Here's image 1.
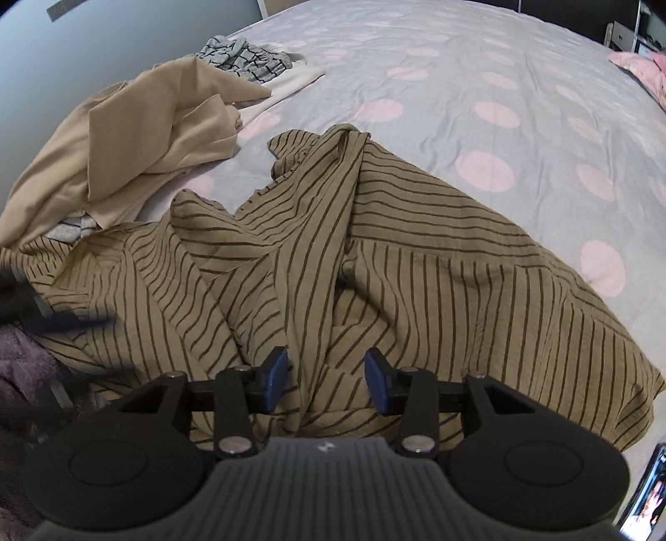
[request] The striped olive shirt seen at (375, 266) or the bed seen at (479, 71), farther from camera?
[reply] the bed
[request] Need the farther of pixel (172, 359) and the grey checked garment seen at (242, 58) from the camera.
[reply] the grey checked garment seen at (242, 58)
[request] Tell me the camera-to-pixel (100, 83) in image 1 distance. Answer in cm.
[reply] approximately 92.1 cm
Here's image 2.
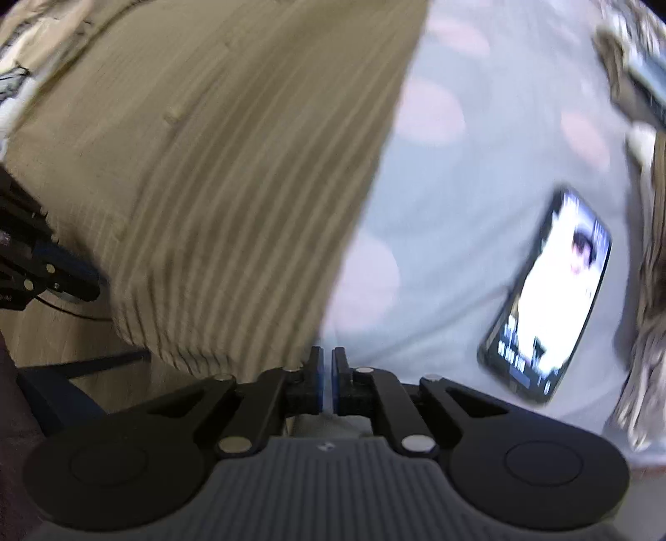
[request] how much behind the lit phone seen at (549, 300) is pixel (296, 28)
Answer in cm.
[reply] approximately 3.9 cm
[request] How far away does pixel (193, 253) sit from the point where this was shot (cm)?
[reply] approximately 17.5 cm
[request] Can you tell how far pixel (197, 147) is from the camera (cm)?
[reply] approximately 18.3 cm
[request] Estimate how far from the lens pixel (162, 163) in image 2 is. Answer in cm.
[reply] approximately 18.3 cm
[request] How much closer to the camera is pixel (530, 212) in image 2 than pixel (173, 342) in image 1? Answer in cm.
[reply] 3.9 cm
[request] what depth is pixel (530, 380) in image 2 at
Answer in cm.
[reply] approximately 16.1 cm
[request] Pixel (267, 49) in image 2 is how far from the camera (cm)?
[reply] approximately 20.0 cm
